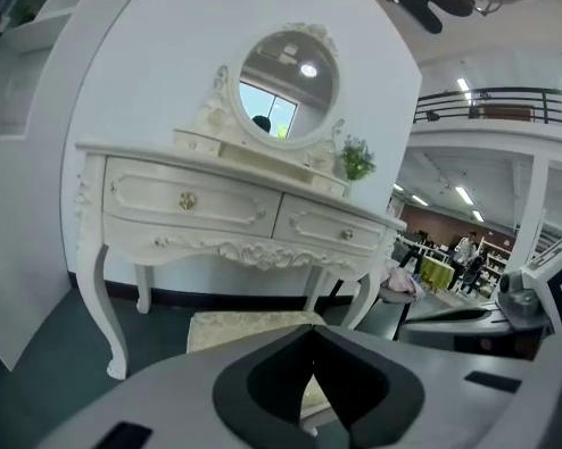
Question: The surface at x=449, y=161 — depth in mm? Digits only.
Answer: 2459

Question: Tell me how far it is between the surface at x=323, y=208 and the surface at x=414, y=149. Measure in mm. Digits only.
Answer: 3483

Question: Say the depth of the surface at x=381, y=188. Measure in mm. Digits only.
Answer: 1027

Question: Could you work out the distance between the surface at x=354, y=193 and the surface at x=386, y=177 in mm? Digits only.
Answer: 324

Question: How distant is the surface at x=449, y=161 from the surface at x=288, y=158 in mm? Digits only.
Answer: 3935

Question: please estimate depth for the surface at x=386, y=177
Measure in mm. Digits only.
Answer: 1019

